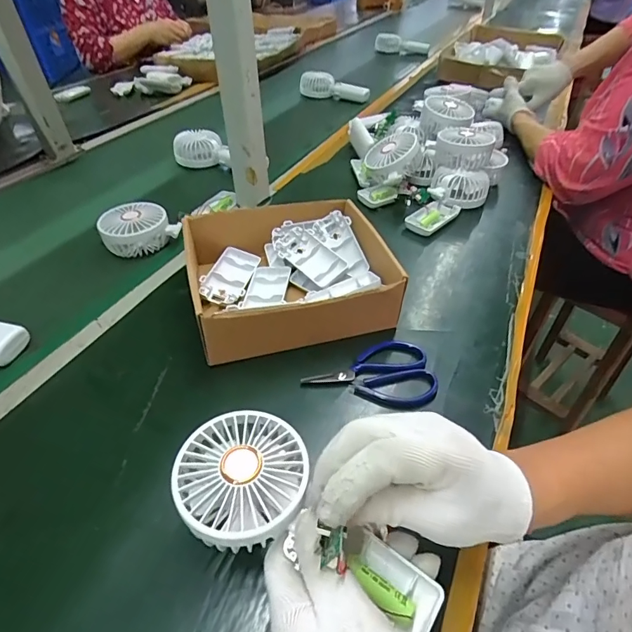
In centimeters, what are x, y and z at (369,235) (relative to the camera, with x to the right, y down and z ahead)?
(6.2, -9.3, 49.9)

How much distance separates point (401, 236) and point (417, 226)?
2.6cm

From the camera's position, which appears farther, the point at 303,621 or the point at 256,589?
the point at 256,589

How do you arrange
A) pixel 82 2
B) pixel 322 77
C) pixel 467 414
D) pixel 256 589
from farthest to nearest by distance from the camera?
pixel 82 2 → pixel 322 77 → pixel 467 414 → pixel 256 589

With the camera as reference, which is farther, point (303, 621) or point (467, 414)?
point (467, 414)

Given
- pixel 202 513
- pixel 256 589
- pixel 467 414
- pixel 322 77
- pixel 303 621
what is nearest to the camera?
pixel 303 621

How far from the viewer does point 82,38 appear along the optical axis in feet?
4.018

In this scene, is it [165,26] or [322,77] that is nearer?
[322,77]

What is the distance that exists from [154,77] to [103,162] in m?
0.363

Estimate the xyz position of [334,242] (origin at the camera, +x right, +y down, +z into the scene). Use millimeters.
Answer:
(23, -93, 542)

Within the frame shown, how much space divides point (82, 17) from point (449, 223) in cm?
125.3

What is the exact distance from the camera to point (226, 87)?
1.798 ft

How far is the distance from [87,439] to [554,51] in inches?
68.67

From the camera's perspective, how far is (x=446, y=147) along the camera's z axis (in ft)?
2.180

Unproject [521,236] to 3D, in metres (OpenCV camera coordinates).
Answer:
(0.298, -0.115, 0.621)

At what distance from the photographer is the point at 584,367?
1248mm

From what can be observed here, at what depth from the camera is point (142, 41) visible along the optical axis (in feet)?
4.239

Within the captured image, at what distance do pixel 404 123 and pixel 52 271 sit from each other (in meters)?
0.605

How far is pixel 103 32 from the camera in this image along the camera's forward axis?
1273 mm

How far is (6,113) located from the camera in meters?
0.979

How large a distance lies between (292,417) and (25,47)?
2.429ft

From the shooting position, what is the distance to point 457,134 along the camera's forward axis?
0.671m

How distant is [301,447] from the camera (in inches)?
11.62
